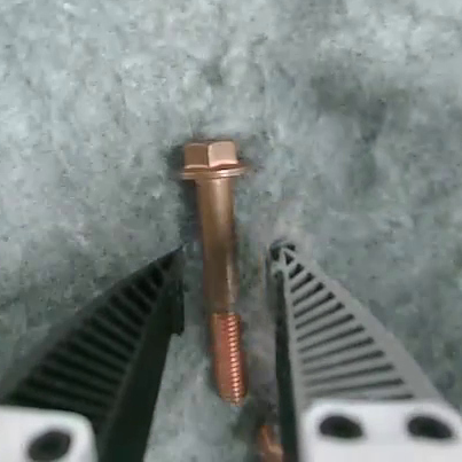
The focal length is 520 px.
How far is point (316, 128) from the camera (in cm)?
13.9
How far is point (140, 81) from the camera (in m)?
0.145
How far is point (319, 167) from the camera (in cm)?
13.9
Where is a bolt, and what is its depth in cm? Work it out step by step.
Location: (212, 213)
Endpoints: (213, 140), (214, 379)
Apparent size = √((214 - 213)² + (379 - 140)²) = 239 px
Real size ≈ 6.8 cm
Depth = focal length × real size / apparent size = 520 × 6.8 / 239 = 14.8 cm
